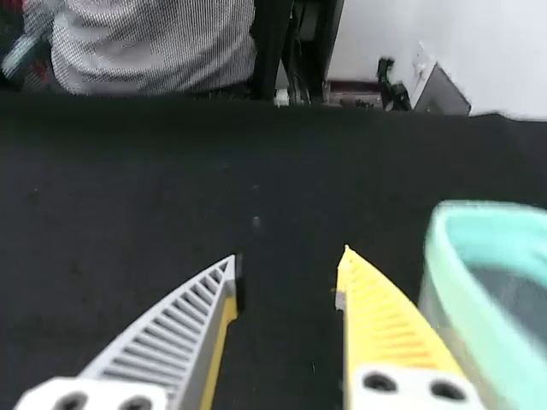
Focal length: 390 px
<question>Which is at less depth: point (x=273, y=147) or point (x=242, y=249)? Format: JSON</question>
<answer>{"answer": "point (x=242, y=249)"}</answer>
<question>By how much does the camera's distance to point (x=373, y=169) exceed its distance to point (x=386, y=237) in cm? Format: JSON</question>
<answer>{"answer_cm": 5.8}</answer>
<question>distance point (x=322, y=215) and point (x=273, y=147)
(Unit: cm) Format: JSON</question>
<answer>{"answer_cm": 10.2}</answer>
